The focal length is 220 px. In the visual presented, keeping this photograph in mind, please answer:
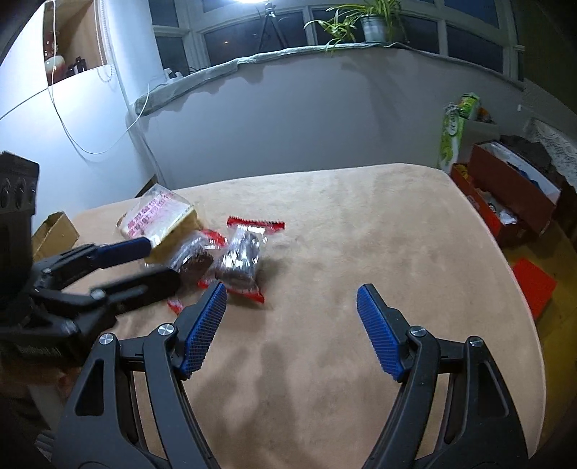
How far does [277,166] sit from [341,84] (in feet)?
1.140

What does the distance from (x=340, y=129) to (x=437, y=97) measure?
36.7 cm

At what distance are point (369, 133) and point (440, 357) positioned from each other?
71.4 cm

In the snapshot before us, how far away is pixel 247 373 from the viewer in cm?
12.4

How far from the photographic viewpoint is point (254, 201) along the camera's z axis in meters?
0.268

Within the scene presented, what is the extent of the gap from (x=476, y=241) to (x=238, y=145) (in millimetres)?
702

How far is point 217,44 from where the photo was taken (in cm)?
99.6

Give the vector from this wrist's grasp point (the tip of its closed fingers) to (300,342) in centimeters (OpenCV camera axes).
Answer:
(0.7, 4.1, 0.8)

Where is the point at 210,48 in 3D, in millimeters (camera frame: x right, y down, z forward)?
(-503, -1150, 1015)

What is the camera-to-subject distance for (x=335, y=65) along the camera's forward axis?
0.504 meters

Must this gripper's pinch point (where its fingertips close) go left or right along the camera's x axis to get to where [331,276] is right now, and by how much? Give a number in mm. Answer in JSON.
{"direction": "right", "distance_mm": 32}

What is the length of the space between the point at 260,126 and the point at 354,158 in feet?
1.071

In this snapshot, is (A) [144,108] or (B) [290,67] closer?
(B) [290,67]

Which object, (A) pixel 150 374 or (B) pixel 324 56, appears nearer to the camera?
(A) pixel 150 374

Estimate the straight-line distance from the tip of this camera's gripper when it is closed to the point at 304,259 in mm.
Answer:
63

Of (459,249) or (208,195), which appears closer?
(459,249)

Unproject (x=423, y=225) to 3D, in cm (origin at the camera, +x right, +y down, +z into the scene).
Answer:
(13.4, -0.3, 19.3)

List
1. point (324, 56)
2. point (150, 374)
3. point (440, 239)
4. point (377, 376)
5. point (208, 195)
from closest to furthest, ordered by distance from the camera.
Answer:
1. point (150, 374)
2. point (377, 376)
3. point (440, 239)
4. point (208, 195)
5. point (324, 56)

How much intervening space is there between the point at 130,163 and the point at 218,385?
2.713ft

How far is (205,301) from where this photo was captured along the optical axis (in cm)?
9.5

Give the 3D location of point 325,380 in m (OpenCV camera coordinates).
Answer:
(0.023, 0.095, 0.114)

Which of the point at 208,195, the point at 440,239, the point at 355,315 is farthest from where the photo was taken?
the point at 208,195

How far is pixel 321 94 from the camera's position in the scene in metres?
0.570

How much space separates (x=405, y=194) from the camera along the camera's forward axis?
0.231m

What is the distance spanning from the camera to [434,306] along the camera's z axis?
0.437 ft

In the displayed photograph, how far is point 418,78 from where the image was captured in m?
0.485

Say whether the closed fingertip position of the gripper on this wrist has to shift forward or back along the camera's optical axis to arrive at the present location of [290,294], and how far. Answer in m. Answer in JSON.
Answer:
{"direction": "forward", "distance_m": 0.038}
